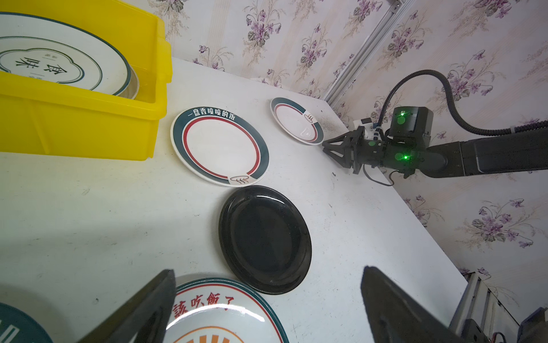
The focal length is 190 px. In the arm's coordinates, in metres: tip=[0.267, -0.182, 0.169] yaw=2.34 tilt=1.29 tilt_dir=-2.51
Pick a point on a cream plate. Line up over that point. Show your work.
Cream plate: pixel (219, 312)
Going straight down, the gripper lands at: (199, 330)
Offset right in the image: about 0.017 m
Offset up in the image: about 0.015 m
Image right, in the arm's axes = (cos(yaw), sin(yaw)) = (cos(2.34), sin(2.34)) = (-0.696, 0.718)
Image up, in the arm's axes = (-sin(yaw), cos(yaw)) = (-0.718, -0.696)
Move = offset right * image right + offset up * image up = 0.017 * (-0.696, 0.718) + 0.015 * (-0.718, -0.696) = (-0.023, 0.002) m
Goal = tip + move = (0.267, -0.182) + (-0.023, 0.002) = (0.244, -0.180) m
Length of the move = sqrt((-0.023)^2 + 0.002^2) = 0.023 m
Lined up already (within 0.02 m)? 0.023 >= 0.02, so no
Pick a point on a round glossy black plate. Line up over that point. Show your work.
Round glossy black plate: pixel (263, 230)
Going straight down, the gripper lands at: (199, 330)
Offset right in the image: about 0.068 m
Offset up in the image: about 0.118 m
Image right, in the arm's axes = (cos(yaw), sin(yaw)) = (cos(2.34), sin(2.34)) = (-0.696, 0.718)
Image up, in the arm's axes = (-sin(yaw), cos(yaw)) = (-0.718, -0.696)
Move = offset right * image right + offset up * image up = 0.068 * (-0.696, 0.718) + 0.118 * (-0.718, -0.696) = (-0.132, -0.033) m
Goal = tip + move = (0.267, -0.182) + (-0.132, -0.033) = (0.135, -0.215) m
Length of the move = sqrt((-0.132)^2 + (-0.033)^2) = 0.136 m
Lined up already (within 0.02 m)? 0.136 >= 0.02, so no
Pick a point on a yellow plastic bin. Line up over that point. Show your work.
Yellow plastic bin: pixel (56, 118)
Going straight down, the gripper lands at: (199, 330)
Offset right in the image: about -0.186 m
Offset up in the image: about 0.136 m
Image right, in the arm's axes = (cos(yaw), sin(yaw)) = (cos(2.34), sin(2.34)) = (-0.696, 0.718)
Image up, in the arm's axes = (-sin(yaw), cos(yaw)) = (-0.718, -0.696)
Move = offset right * image right + offset up * image up = -0.186 * (-0.696, 0.718) + 0.136 * (-0.718, -0.696) = (0.032, -0.228) m
Goal = tip + move = (0.267, -0.182) + (0.032, -0.228) = (0.299, -0.410) m
Length of the move = sqrt(0.032^2 + (-0.228)^2) = 0.230 m
Lined up already (within 0.02 m)? 0.230 >= 0.02, so no
